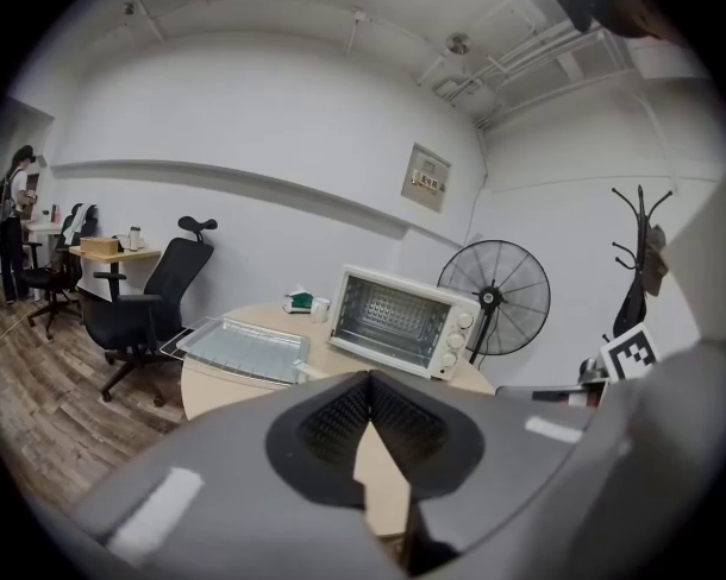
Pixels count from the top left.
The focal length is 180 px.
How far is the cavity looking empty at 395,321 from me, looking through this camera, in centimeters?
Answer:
about 74.9 cm
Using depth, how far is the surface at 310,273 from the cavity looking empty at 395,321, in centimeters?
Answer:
about 92.8 cm
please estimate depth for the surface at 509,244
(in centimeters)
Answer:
about 91.5 cm
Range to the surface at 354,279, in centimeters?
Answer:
about 57.8 cm
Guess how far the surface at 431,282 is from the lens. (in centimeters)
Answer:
about 167.5 cm
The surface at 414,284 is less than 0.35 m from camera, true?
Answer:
no
